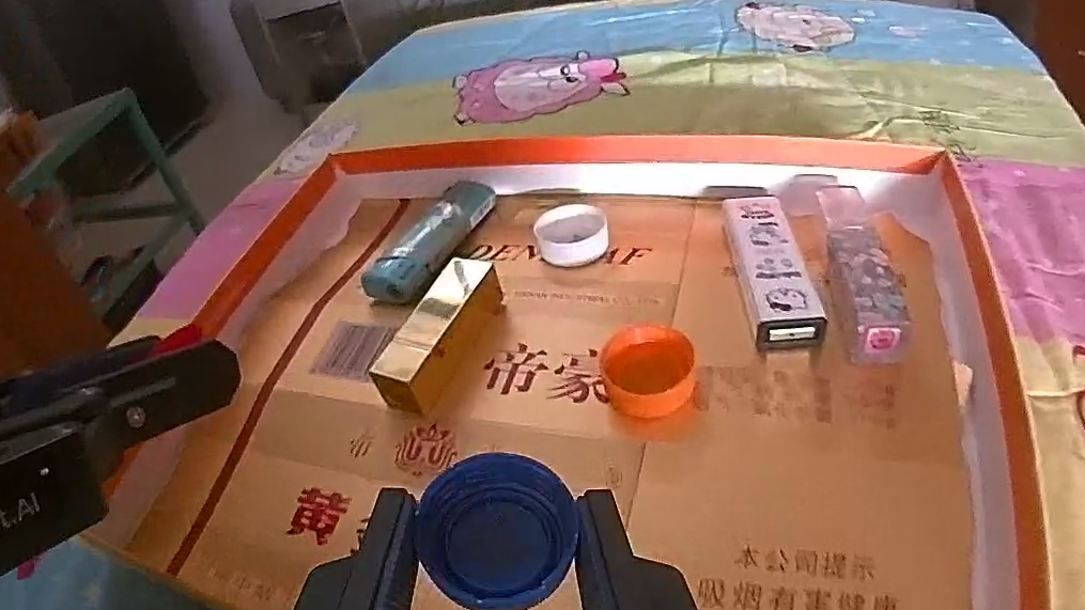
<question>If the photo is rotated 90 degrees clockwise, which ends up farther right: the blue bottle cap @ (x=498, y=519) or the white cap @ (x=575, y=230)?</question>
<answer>the white cap</answer>
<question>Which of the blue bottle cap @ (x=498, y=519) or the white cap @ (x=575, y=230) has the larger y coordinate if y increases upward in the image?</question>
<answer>the white cap</answer>
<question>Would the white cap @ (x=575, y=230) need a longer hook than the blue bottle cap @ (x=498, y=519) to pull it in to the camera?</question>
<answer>yes</answer>
